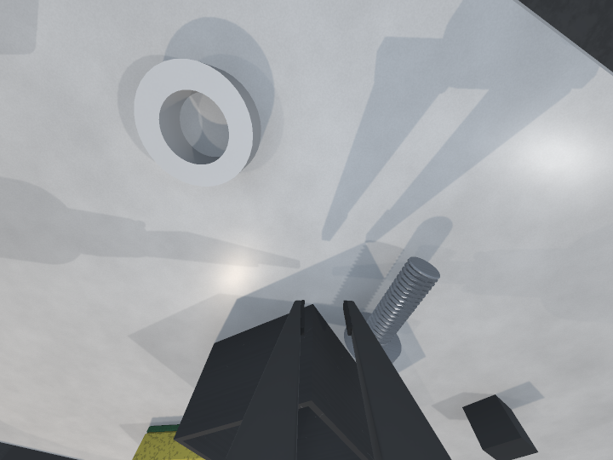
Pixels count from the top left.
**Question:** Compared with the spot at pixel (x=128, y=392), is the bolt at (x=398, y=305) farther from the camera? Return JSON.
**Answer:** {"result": false}

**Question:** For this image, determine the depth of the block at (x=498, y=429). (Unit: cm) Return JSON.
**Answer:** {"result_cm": 21.3}

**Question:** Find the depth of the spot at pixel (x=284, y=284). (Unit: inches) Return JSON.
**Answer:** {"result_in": 7.0}

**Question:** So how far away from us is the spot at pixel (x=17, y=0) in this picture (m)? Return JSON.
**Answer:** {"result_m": 0.108}

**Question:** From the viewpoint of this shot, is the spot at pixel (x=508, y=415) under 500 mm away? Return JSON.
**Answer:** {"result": true}

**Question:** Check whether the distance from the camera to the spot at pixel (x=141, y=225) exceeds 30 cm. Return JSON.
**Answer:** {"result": false}

